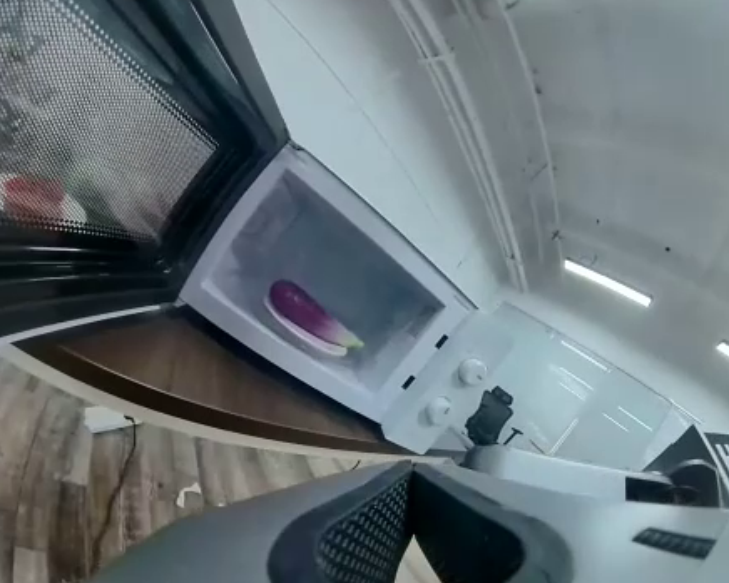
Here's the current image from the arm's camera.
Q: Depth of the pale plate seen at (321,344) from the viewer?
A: Approx. 37 centimetres
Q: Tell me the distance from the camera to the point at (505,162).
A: Approx. 255 centimetres
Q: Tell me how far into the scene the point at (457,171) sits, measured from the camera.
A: Approx. 279 centimetres
